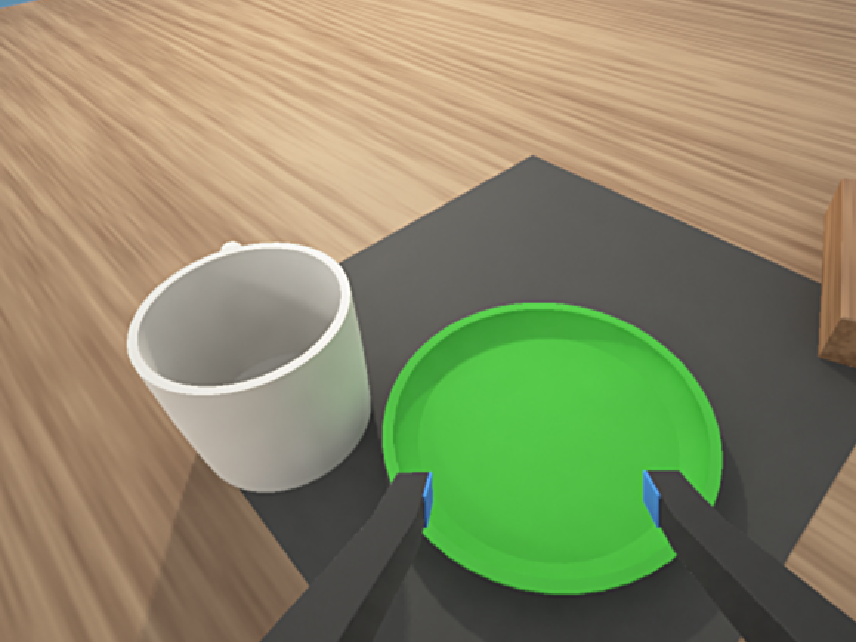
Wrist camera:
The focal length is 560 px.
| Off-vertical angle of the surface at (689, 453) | 55° |
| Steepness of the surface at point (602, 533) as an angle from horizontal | 0° |
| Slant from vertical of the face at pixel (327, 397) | 1° |
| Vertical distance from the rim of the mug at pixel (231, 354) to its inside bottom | 6.2 cm |
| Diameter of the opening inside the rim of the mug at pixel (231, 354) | 7.1 cm |
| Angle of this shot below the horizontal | 45° |
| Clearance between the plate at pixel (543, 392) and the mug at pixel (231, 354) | 0.9 cm |
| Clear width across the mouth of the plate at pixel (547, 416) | 12.5 cm |
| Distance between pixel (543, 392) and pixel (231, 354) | 14.1 cm |
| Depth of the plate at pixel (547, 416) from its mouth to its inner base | 1.0 cm |
